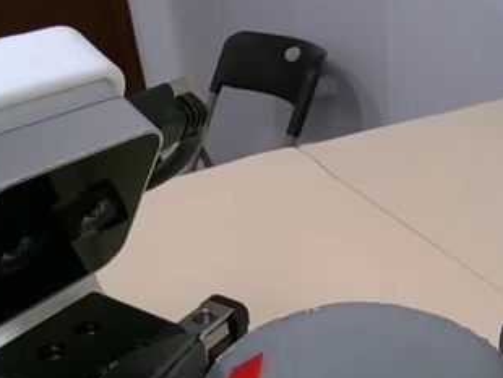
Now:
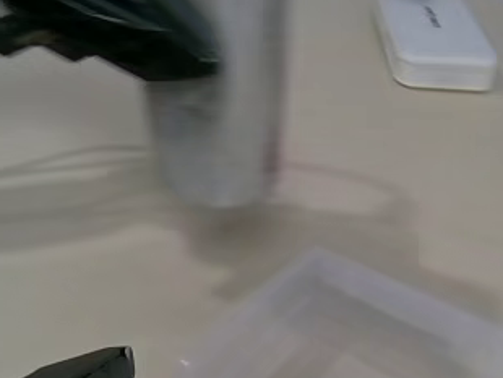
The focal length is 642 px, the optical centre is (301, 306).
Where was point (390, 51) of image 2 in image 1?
out of view
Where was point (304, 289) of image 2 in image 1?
out of view
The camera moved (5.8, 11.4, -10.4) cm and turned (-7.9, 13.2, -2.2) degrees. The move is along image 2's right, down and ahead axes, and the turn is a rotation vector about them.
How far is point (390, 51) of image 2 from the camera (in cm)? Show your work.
Match in image 1: out of view, so can't triangulate
Estimated depth ≈ 59.5 cm
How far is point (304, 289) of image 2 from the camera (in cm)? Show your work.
Match in image 1: out of view, so can't triangulate
Estimated depth ≈ 34.4 cm
